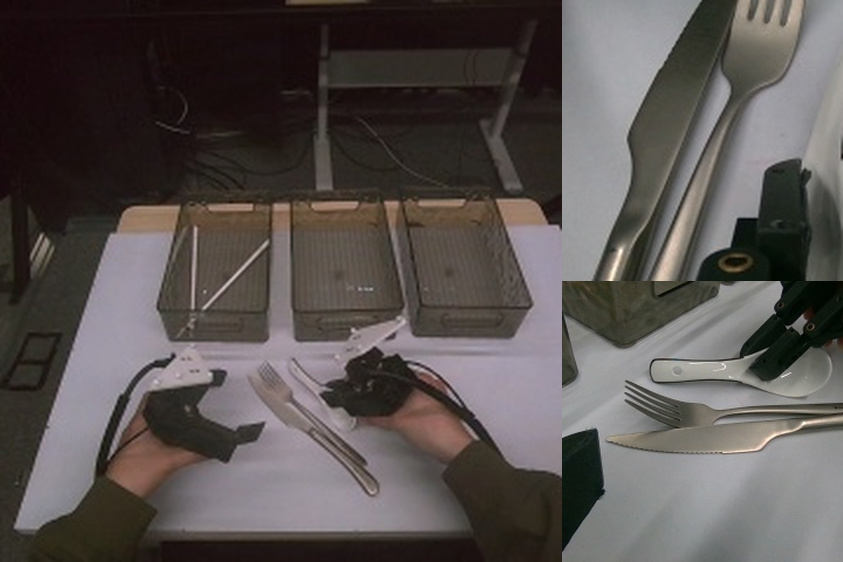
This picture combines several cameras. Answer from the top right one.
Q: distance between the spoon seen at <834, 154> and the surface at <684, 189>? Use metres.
The actual distance between the spoon seen at <834, 154> and the surface at <684, 189> is close to 0.048 metres.
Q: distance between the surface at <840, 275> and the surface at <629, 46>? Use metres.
The actual distance between the surface at <840, 275> and the surface at <629, 46> is close to 0.113 metres.
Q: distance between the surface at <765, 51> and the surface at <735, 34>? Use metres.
The actual distance between the surface at <765, 51> and the surface at <735, 34> is close to 0.013 metres.
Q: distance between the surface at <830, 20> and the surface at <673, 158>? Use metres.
The actual distance between the surface at <830, 20> and the surface at <673, 158> is close to 0.071 metres.
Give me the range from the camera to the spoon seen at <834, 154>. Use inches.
The spoon seen at <834, 154> sits 3.8 inches from the camera.
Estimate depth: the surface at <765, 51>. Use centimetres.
The surface at <765, 51> is at a depth of 14.1 centimetres.
